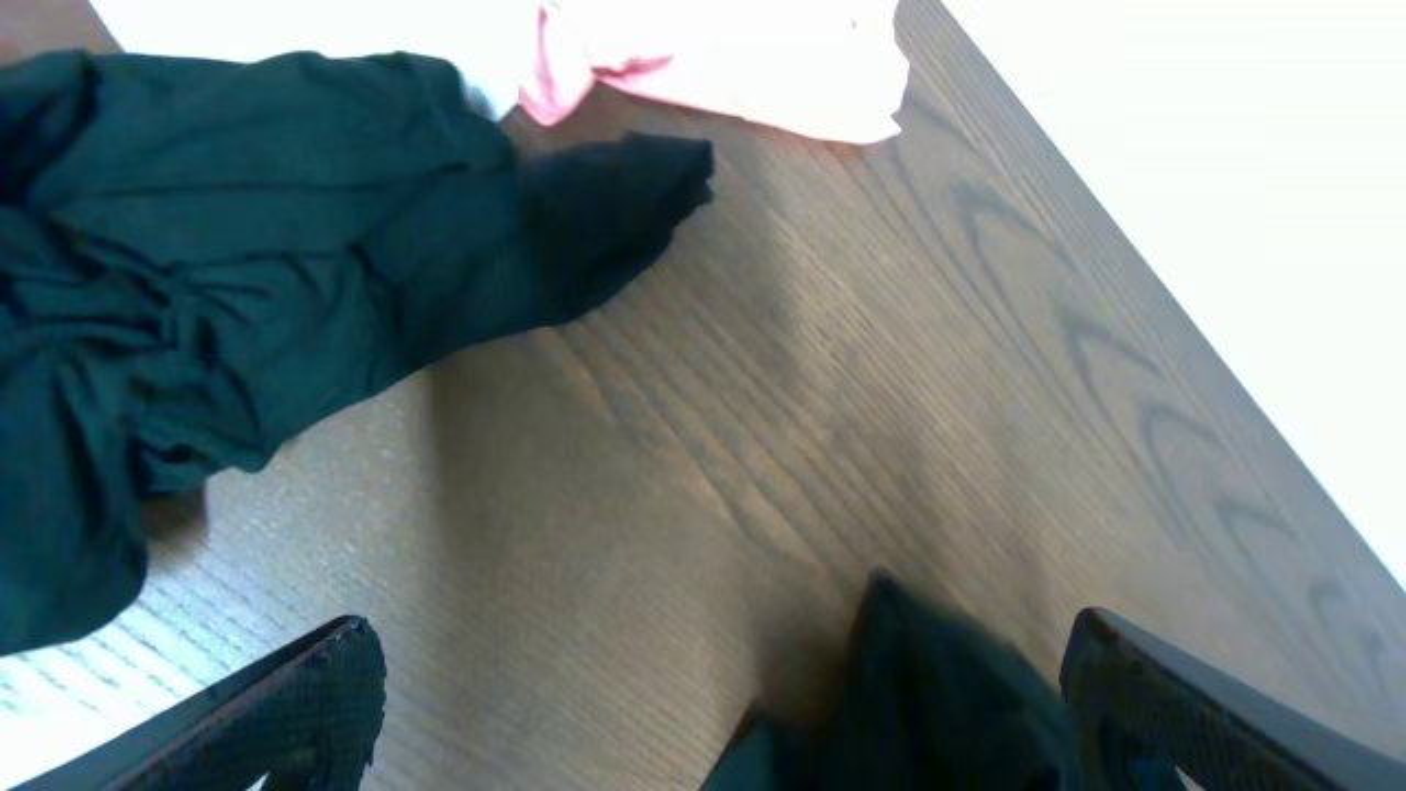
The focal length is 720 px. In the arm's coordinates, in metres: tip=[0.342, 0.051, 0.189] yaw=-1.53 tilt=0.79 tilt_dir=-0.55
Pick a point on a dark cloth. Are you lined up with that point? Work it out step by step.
Dark cloth: at (950, 721)
Going straight down, the gripper lands at: (445, 565)
Error right in the image ≈ 0.203 m
Error up in the image ≈ -0.068 m
Image right, in the arm's axes = (cos(yaw), sin(yaw)) = (cos(-1.53), sin(-1.53)) = (0.041, -0.999)
Image up, in the arm's axes = (-sin(yaw), cos(yaw)) = (0.999, 0.041)
Move = error right × image right + error up × image up = 0.203 × (0.041, -0.999) + (-0.068) × (0.999, 0.041) = (-0.060, -0.206) m
Goal = tip + move = (0.342, 0.051) + (-0.060, -0.206) = (0.282, -0.155) m
Distance to move = √((-0.060)² + (-0.206)²) = 0.215 m
Lined up (within 0.02 m)? 0.215 ≥ 0.02, so no
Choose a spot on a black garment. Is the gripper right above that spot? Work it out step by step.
Black garment: at (286, 229)
Going straight down, the gripper lands at: (445, 565)
Error right in the image ≈ -0.061 m
Error up in the image ≈ 0.101 m
Image right, in the arm's axes = (cos(yaw), sin(yaw)) = (cos(-1.53), sin(-1.53)) = (0.041, -0.999)
Image up, in the arm's axes = (-sin(yaw), cos(yaw)) = (0.999, 0.041)
Move = error right × image right + error up × image up = -0.061 × (0.041, -0.999) + 0.101 × (0.999, 0.041) = (0.098, 0.065) m
Goal = tip + move = (0.342, 0.051) + (0.098, 0.065) = (0.440, 0.116) m
Distance to move = √(0.098² + 0.065²) = 0.118 m
Lined up (within 0.02 m)? 0.118 ≥ 0.02, so no
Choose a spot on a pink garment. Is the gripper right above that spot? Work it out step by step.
Pink garment: at (794, 64)
Going straight down, the gripper lands at: (445, 565)
Error right in the image ≈ 0.148 m
Error up in the image ≈ 0.245 m
Image right, in the arm's axes = (cos(yaw), sin(yaw)) = (cos(-1.53), sin(-1.53)) = (0.041, -0.999)
Image up, in the arm's axes = (-sin(yaw), cos(yaw)) = (0.999, 0.041)
Move = error right × image right + error up × image up = 0.148 × (0.041, -0.999) + 0.245 × (0.999, 0.041) = (0.251, -0.138) m
Goal = tip + move = (0.342, 0.051) + (0.251, -0.138) = (0.593, -0.087) m
Distance to move = √(0.251² + (-0.138)²) = 0.286 m
Lined up (within 0.02 m)? 0.286 ≥ 0.02, so no
